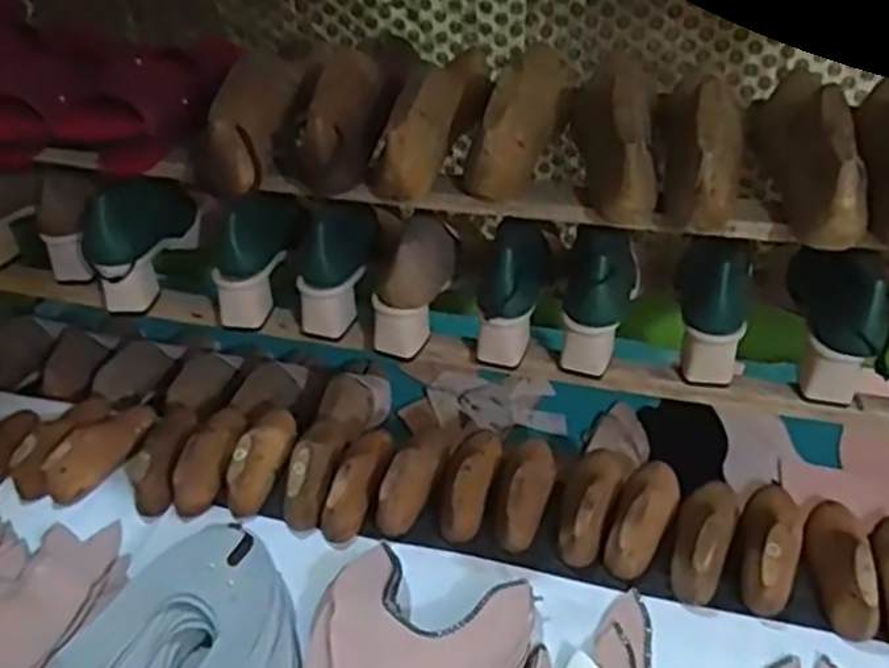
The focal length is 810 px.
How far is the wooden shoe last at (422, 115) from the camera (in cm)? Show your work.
Edges: (479, 49), (379, 197)
Actual size ≈ 16.3 cm
Size in the image = √((479 - 379)² + (197 - 49)²) = 179 px
Distance = focal length × actual size / size in the image = 810 × 16.3 / 179 = 73.8 cm
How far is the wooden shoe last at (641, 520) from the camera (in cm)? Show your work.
Edges: (666, 463), (613, 575)
Actual size ≈ 11.8 cm
Size in the image = √((666 - 613)² + (575 - 463)²) = 124 px
Distance = focal length × actual size / size in the image = 810 × 11.8 / 124 = 77.1 cm
